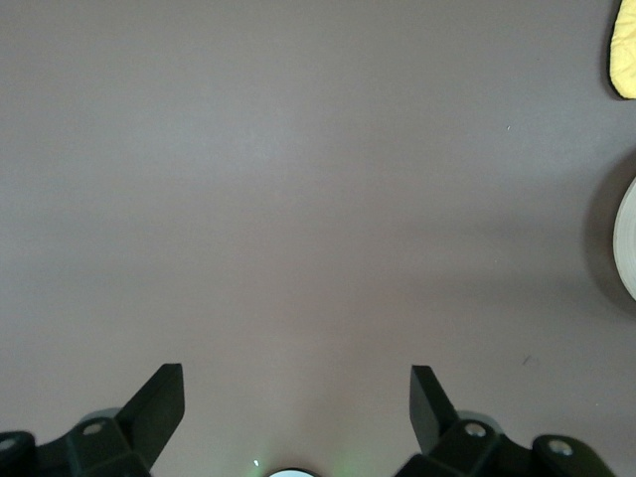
[request] How far does pixel x=162, y=127 lie from the point of view of this shot in mm? Answer in a sentence.
[reply] Along the camera's viewing axis, pixel x=162, y=127 is 630 mm out.
[request] Judging from the image, how far is pixel x=171, y=187 from pixel x=474, y=108 in mm? Answer in a sentence.
[reply] Measured in 3D, the distance from pixel x=171, y=187 to pixel x=474, y=108 is 499 mm.
[request] Roughly how far is pixel x=348, y=358 from pixel x=230, y=441 in the actual scene in mm? Answer in a sentence.
[reply] From pixel x=348, y=358 to pixel x=230, y=441 it is 283 mm.
[request] Which of pixel x=474, y=108 and pixel x=348, y=358 is the camera farther from? Answer in a sentence.
[reply] For pixel x=474, y=108 versus pixel x=348, y=358, the deeper object is pixel x=348, y=358.
[request] Depth of pixel x=599, y=305 from the viewer in mm? Answer in a sentence.
[reply] Pixel x=599, y=305 lies at roughly 607 mm from the camera.
[request] Of pixel x=476, y=30 and pixel x=171, y=187, which sits deeper in the scene? Answer in a sentence.
[reply] When pixel x=476, y=30 and pixel x=171, y=187 are compared by camera distance, the farther is pixel x=171, y=187.
[request] Check whether the distance from the camera to pixel x=230, y=441 is below 2000 mm. True or false?
[reply] true
